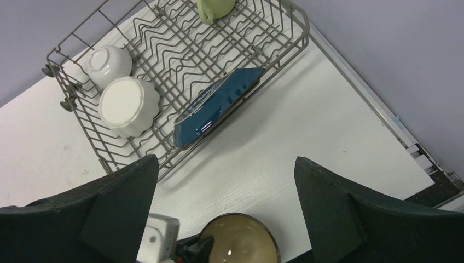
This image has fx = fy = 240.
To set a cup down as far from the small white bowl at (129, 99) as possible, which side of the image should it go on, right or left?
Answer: Right
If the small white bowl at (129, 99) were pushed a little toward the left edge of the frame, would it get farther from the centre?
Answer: Yes
